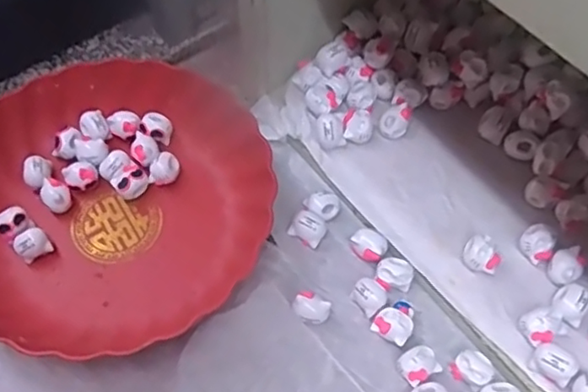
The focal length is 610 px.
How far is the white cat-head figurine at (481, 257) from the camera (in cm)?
41.9
